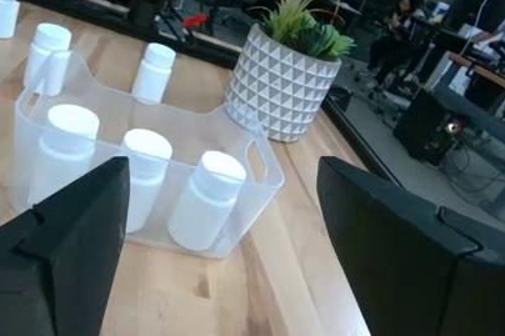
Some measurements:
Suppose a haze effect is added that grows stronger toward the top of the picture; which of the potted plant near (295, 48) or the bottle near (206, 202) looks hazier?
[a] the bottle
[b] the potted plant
[b] the potted plant
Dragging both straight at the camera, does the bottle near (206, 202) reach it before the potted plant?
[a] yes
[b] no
[a] yes
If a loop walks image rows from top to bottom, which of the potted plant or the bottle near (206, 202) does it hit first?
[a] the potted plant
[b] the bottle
[a] the potted plant
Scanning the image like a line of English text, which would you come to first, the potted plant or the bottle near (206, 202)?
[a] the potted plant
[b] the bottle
[b] the bottle
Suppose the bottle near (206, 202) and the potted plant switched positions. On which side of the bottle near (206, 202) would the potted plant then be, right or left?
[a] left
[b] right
[a] left
